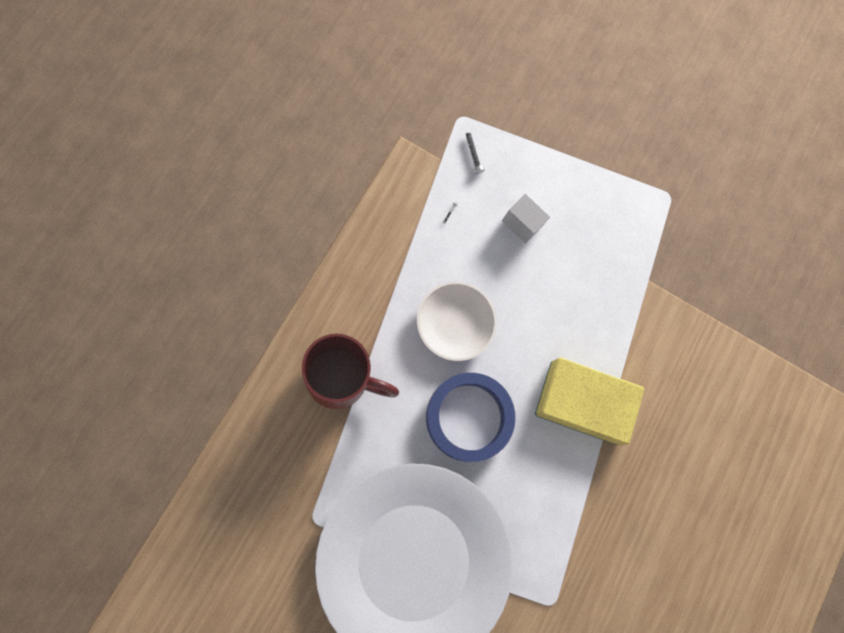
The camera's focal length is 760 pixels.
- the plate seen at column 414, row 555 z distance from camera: 84.9 cm
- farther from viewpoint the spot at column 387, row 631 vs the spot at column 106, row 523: The spot at column 106, row 523
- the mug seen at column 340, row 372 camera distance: 88.0 cm
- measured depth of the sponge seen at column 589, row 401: 87.5 cm
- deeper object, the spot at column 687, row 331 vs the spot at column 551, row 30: The spot at column 551, row 30
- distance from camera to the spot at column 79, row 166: 180.6 cm
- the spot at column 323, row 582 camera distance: 82.0 cm
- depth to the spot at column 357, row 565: 84.0 cm
